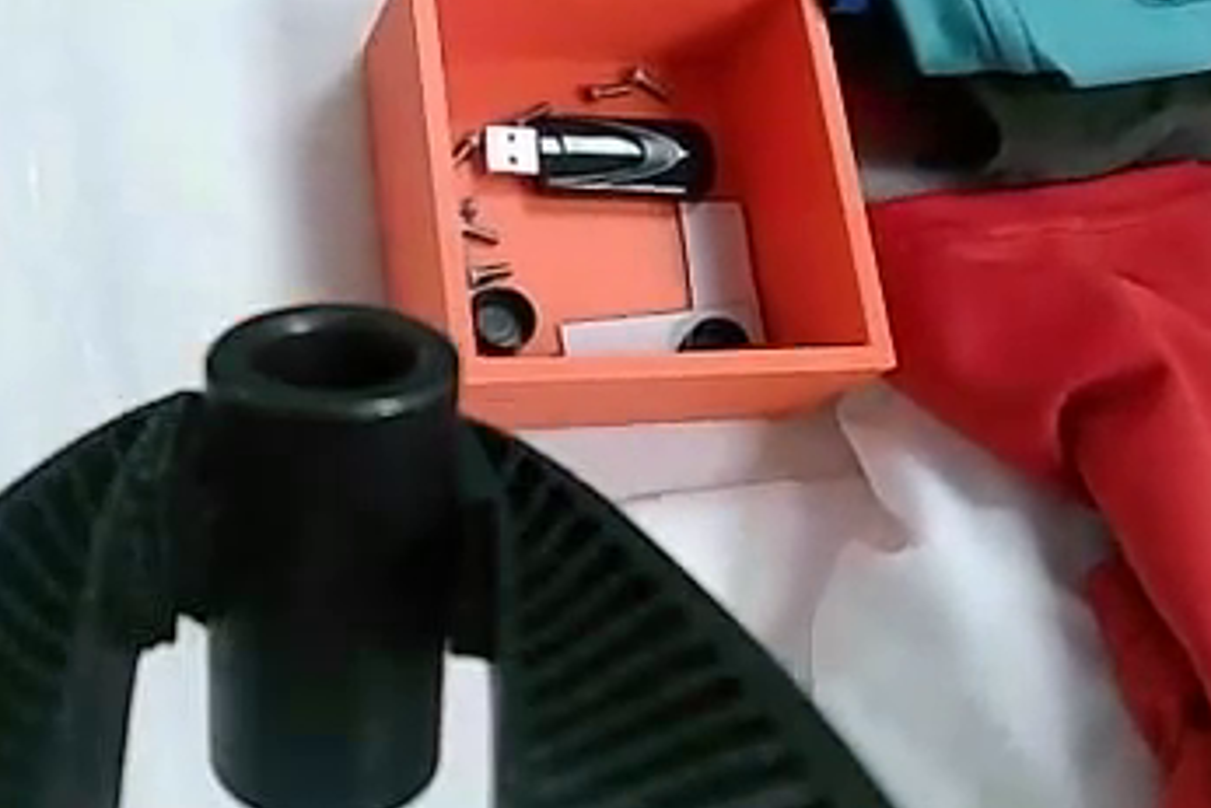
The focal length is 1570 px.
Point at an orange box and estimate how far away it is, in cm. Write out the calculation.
Position in the image: (481, 36)
Endpoints: (379, 198), (851, 168)
Size in the image = sqrt((851 - 379)^2 + (198 - 168)^2) = 473 px
Actual size: about 10.8 cm
Depth = focal length * actual size / size in the image = 1570 * 10.8 / 473 = 35.8 cm
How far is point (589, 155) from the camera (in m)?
0.385
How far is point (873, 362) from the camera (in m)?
0.344
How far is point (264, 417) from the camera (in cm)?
12.8
